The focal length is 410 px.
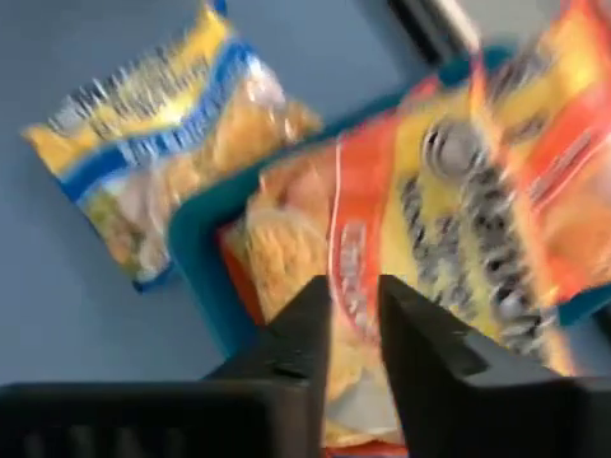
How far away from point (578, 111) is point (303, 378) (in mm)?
164

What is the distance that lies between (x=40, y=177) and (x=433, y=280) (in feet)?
0.717

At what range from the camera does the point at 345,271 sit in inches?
6.20

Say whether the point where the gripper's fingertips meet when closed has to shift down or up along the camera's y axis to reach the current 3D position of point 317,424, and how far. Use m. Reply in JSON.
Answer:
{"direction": "down", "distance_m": 0.019}

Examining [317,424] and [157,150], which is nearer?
[317,424]

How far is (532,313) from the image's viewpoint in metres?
0.138

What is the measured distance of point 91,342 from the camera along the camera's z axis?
0.223 m

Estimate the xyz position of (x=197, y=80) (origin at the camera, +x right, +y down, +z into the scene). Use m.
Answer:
(-0.055, -0.076, 0.218)

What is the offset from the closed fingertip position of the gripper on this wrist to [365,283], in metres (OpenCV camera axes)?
(0.007, 0.001, 0.047)

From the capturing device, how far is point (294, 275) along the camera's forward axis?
16.5 cm

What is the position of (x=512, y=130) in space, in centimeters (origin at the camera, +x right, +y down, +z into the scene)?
(8.7, -4.1, 17.2)

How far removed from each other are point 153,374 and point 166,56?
0.166 metres

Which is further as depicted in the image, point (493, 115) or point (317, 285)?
point (493, 115)

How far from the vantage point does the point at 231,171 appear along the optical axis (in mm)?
203

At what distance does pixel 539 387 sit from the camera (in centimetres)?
4.1

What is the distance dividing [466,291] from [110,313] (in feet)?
0.595

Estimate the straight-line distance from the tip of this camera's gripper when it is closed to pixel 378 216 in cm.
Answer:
5.1

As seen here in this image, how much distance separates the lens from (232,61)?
219 mm

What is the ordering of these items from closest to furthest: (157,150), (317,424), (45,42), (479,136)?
(317,424) → (479,136) → (157,150) → (45,42)

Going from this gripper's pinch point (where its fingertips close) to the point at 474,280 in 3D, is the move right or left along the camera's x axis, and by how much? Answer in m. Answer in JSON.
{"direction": "right", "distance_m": 0.043}

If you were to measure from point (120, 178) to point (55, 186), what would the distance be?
5.7 centimetres

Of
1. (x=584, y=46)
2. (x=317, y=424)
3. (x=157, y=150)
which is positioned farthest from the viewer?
(x=157, y=150)

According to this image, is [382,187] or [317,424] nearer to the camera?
[317,424]

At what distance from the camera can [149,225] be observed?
0.204 meters

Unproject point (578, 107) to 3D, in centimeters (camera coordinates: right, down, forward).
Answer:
(10.9, -4.9, 16.2)

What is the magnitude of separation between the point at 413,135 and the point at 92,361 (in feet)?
0.641

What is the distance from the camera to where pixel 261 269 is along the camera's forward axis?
172mm
